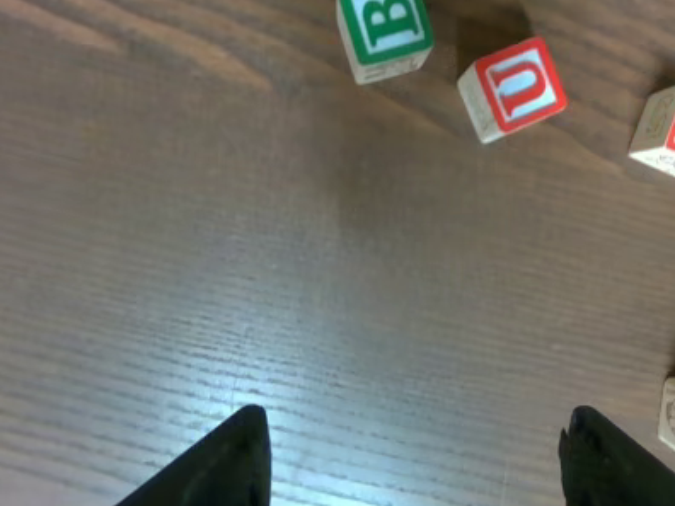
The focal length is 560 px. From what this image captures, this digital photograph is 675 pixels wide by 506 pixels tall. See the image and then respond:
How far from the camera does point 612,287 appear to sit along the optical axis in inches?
9.51

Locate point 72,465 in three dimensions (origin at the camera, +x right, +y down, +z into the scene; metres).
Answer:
(-0.109, 0.088, 0.247)

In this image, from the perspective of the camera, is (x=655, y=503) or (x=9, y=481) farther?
(x=9, y=481)

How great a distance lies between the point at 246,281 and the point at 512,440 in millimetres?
139

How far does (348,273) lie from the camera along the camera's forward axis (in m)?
0.24

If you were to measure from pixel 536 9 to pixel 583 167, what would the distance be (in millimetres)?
74

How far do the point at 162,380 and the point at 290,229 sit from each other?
8.3 centimetres

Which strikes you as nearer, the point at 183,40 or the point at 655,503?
the point at 655,503

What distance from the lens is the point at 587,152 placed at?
0.24 meters

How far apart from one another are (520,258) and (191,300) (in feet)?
0.47

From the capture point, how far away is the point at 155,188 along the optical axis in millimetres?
239

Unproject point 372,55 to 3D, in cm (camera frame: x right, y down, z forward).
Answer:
(1.3, -7.4, 20.5)

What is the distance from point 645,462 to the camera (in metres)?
0.07

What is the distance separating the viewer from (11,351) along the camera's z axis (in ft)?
0.80

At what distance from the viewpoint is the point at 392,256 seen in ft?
0.79

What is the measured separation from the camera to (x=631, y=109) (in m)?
0.24

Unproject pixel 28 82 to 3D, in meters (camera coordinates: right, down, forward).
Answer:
(-0.122, -0.068, 0.236)

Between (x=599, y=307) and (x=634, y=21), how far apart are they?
132 millimetres

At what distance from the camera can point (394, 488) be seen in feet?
0.81

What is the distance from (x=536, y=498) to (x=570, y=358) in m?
0.07
